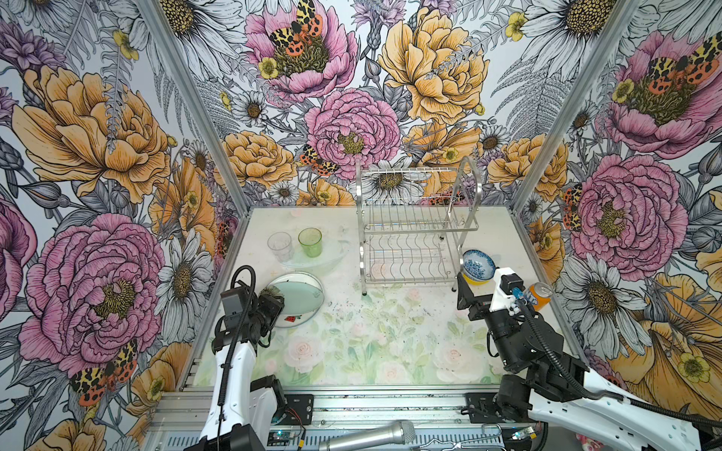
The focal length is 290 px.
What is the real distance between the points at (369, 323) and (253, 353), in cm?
41.4
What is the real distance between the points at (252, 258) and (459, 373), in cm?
80.5
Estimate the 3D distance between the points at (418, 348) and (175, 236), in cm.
79.1
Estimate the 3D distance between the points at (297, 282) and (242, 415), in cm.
55.8
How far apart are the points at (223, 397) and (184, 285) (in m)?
0.54
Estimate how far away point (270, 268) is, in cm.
103.6
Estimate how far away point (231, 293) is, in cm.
63.9
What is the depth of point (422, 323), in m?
0.91
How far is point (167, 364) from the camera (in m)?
0.80
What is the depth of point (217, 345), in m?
0.56
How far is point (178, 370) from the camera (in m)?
0.85
